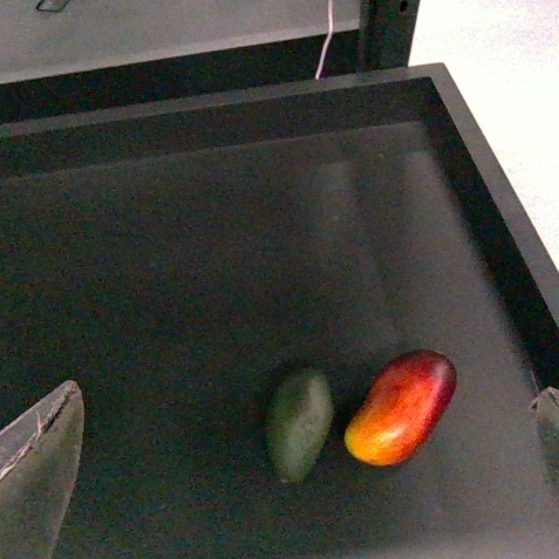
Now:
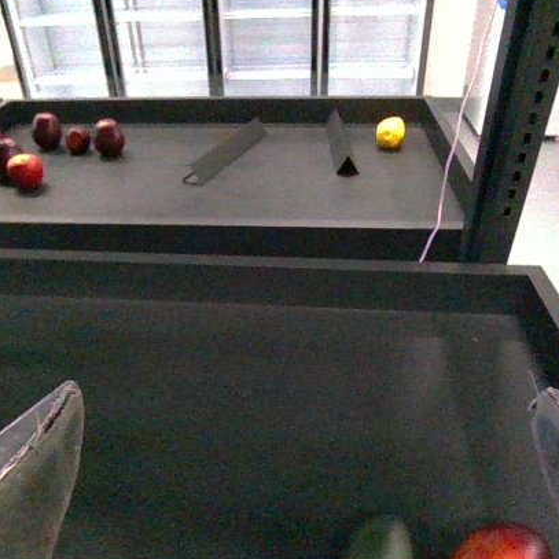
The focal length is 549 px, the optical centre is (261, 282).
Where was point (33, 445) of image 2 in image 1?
on the gripper
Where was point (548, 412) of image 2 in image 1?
on the gripper
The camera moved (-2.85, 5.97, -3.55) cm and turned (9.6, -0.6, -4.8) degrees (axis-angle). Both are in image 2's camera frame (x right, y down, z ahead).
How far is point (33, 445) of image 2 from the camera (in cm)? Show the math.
Match in image 1: it moves with the camera, so can't triangulate
Depth by eye ≈ 8.0 cm
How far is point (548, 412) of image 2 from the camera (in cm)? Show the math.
Match in image 1: it moves with the camera, so can't triangulate
Depth by eye ≈ 9.6 cm
